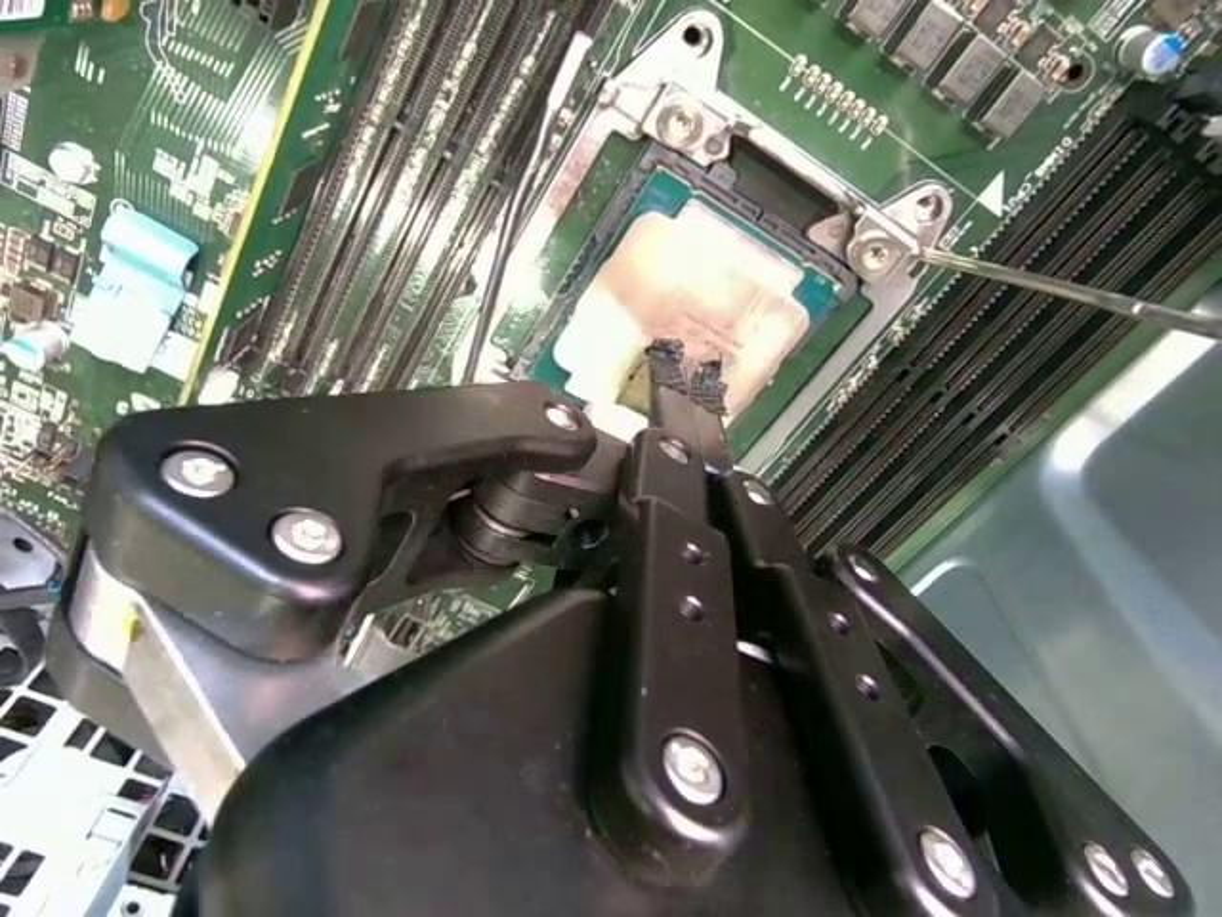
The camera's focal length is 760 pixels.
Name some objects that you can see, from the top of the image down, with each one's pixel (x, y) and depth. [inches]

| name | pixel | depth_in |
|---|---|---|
| black memory slot | [514, 44] | 5.3 |
| metal lever | [581, 44] | 5.3 |
| blue capacitor | [1148, 52] | 5.0 |
| green circuit board | [335, 176] | 5.8 |
| black memory slot | [1133, 211] | 5.8 |
| computer processor | [686, 262] | 5.9 |
| blue capacitor | [31, 348] | 6.4 |

